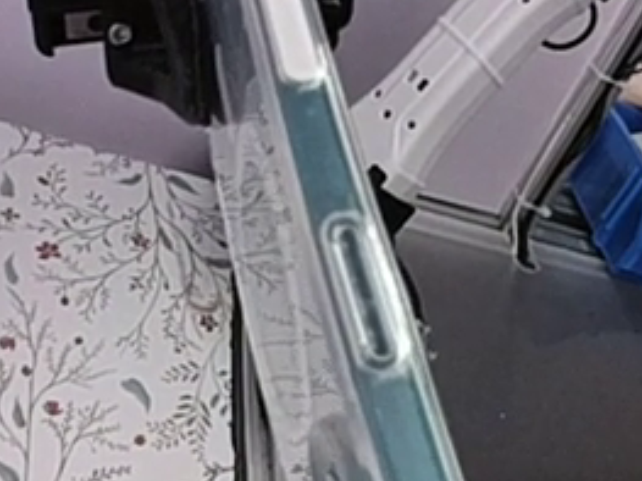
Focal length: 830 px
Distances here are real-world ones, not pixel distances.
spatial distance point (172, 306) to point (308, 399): 497 millimetres
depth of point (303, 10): 115 millimetres
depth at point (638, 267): 837 millimetres
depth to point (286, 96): 109 millimetres
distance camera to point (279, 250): 122 millimetres
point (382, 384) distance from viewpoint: 90 millimetres
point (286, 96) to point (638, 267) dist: 805 millimetres
